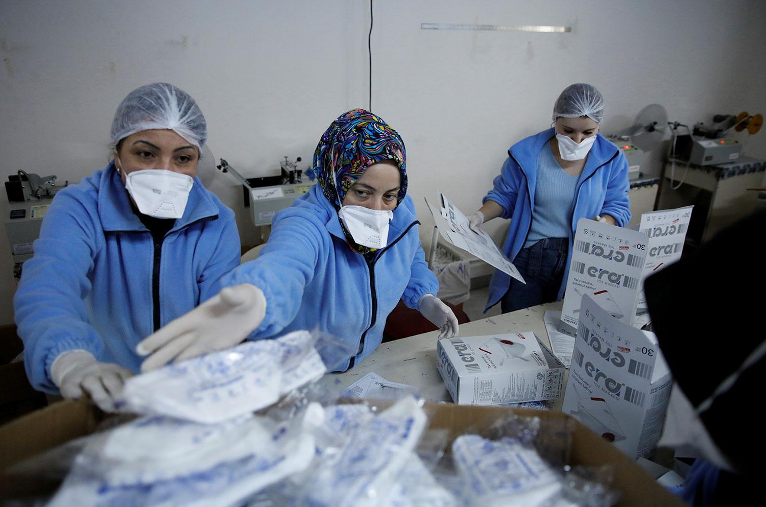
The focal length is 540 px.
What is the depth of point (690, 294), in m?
0.515
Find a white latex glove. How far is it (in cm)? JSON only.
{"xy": [206, 328], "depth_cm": 64.4}
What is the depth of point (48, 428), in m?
0.572
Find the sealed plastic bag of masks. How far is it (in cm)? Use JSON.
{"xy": [234, 379], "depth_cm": 55.8}
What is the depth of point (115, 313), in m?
0.973
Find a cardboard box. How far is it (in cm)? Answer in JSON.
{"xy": [618, 381], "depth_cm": 81.9}
